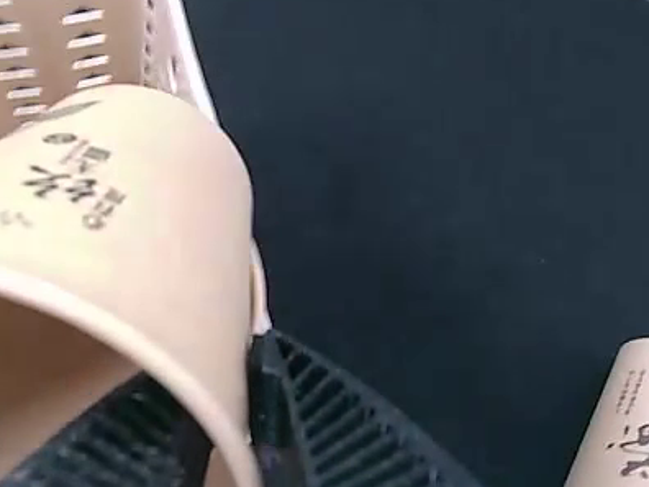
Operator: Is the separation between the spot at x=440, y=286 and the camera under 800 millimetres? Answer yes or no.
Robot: yes
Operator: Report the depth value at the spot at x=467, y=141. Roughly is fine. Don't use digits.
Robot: three hundred eighty-six millimetres
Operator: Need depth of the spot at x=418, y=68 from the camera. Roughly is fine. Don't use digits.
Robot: three hundred eighty-seven millimetres
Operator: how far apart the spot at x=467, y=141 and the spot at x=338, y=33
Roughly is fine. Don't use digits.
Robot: eighty-seven millimetres
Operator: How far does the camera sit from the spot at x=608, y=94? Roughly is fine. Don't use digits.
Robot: four hundred ten millimetres
